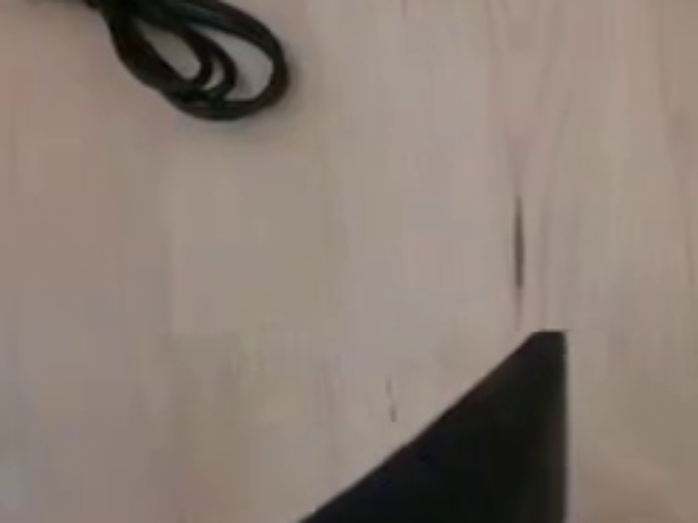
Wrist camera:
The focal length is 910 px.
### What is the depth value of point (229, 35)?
approximately 262 mm

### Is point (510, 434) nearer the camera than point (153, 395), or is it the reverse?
point (510, 434)

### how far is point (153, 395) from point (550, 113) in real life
approximately 126 mm

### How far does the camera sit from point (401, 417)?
approximately 230 mm

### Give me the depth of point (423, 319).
approximately 232 mm

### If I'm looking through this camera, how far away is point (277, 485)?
approximately 239 mm

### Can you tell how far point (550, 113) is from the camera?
approximately 227 mm

